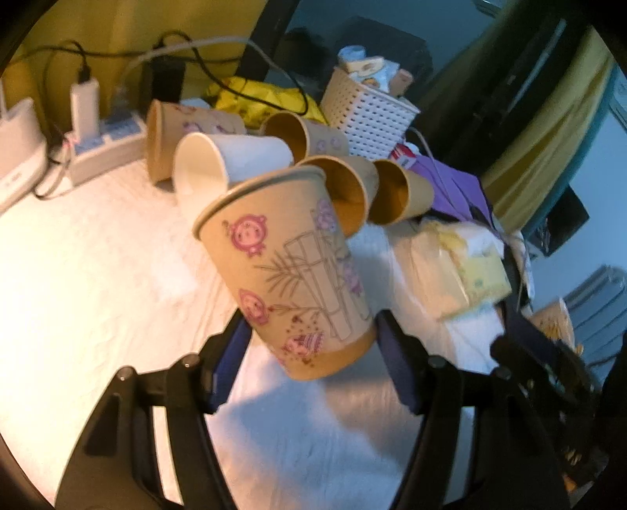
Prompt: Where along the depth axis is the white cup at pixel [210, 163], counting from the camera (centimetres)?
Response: Approximately 13.4 centimetres.

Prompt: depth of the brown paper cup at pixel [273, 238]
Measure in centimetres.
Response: 8.6 centimetres or so.

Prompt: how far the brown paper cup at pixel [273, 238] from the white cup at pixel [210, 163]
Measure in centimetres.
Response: Roughly 8.6 centimetres.

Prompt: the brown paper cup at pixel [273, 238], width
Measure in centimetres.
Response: Close to 5.3 centimetres.

